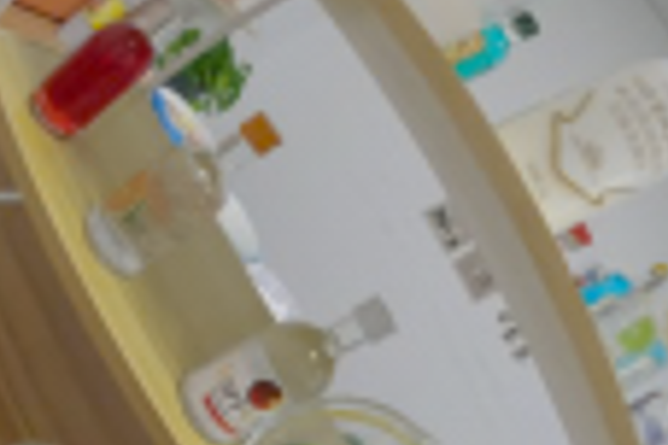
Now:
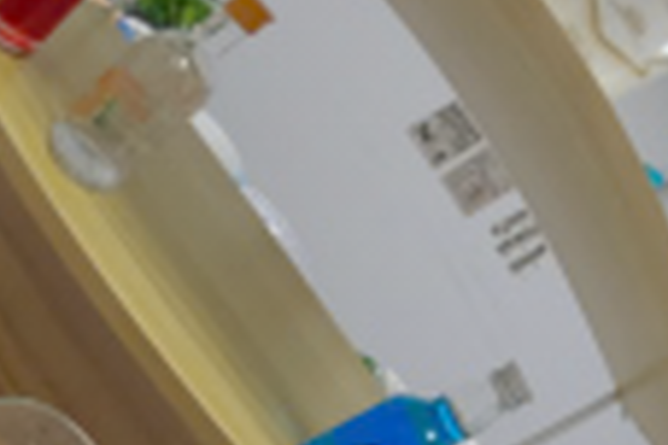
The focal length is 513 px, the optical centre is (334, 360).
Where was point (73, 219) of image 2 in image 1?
[101, 299]
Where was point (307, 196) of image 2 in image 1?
[321, 271]
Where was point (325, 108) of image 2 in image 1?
[345, 186]
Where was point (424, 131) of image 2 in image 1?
[441, 215]
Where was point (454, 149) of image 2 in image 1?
[463, 237]
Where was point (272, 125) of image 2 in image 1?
[293, 199]
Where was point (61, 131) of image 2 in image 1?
[96, 219]
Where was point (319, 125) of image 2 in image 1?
[338, 203]
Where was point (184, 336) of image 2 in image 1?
[186, 408]
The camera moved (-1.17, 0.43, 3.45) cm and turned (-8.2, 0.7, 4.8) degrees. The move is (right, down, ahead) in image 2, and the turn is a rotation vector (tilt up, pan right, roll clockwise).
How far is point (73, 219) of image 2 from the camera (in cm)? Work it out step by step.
Same point in image 1: (101, 299)
Lens distortion: too large to triangulate
Depth ~ 16.2 cm
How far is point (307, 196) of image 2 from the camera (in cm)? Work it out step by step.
Same point in image 1: (321, 271)
Lens distortion: too large to triangulate
Depth ~ 192.0 cm
